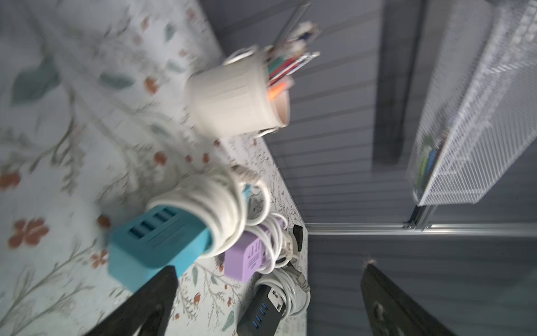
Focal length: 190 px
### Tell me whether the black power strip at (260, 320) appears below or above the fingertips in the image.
The black power strip at (260, 320) appears below the fingertips in the image.

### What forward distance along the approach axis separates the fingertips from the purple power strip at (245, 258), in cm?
Roughly 10.8 centimeters.

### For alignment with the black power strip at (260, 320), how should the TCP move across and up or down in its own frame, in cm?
Go 1.3 centimeters to the left and 23.7 centimeters down.

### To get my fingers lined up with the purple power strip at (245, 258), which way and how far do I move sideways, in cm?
Something like 3.1 centimeters to the left.

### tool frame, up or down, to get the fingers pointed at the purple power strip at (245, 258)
Move down.

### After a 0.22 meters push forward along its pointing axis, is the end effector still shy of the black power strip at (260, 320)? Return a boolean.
False

